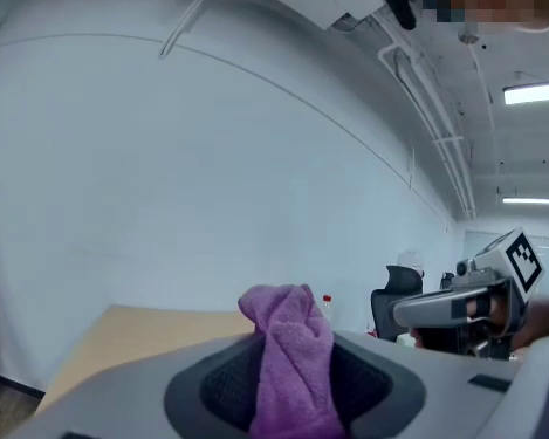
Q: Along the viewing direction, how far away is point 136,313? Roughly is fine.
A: 61 cm
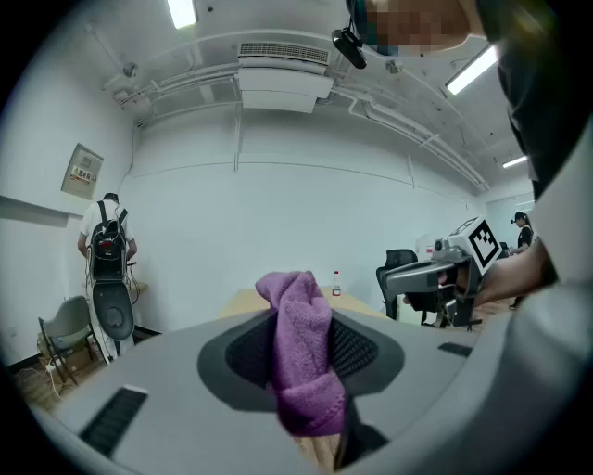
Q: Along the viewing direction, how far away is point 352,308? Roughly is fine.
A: 84 cm
